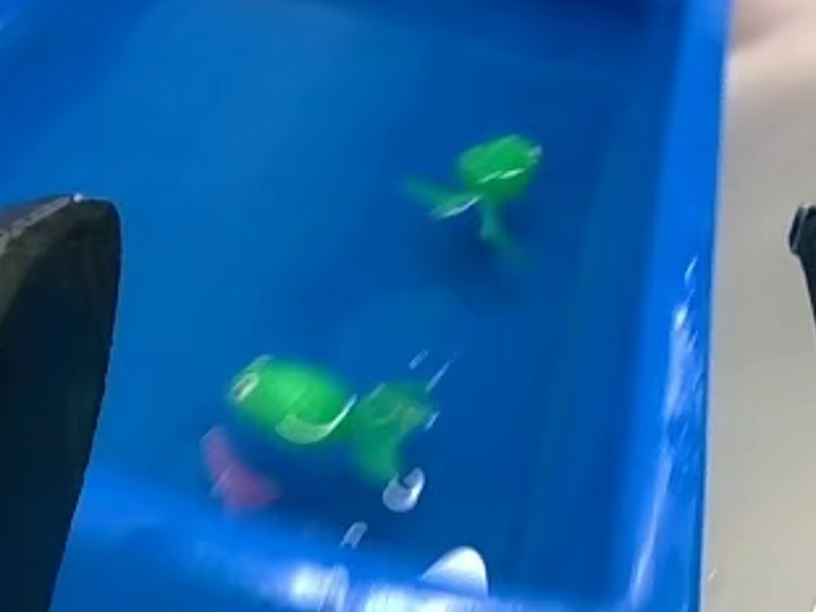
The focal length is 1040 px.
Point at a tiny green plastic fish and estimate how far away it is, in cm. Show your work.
Position in the image: (292, 400)
Edges: (248, 367), (406, 438)
Span in the image = sqrt((406 - 248)^2 + (438 - 367)^2) = 173 px
True span: about 3.5 cm
Distance from the camera = focal length * true span / span in the image = 1040 * 3.5 / 173 = 21.0 cm
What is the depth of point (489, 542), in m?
0.193
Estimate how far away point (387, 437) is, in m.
0.200
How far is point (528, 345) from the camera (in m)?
0.230
